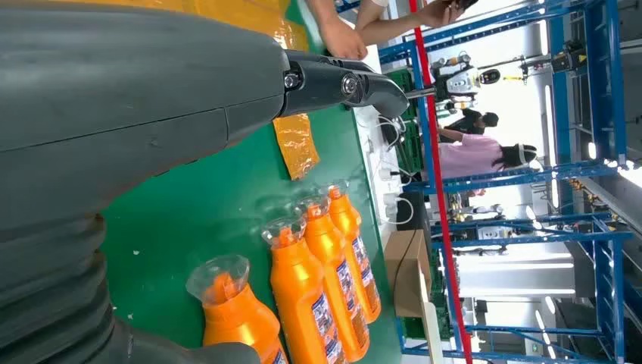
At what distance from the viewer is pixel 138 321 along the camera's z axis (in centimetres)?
28.1
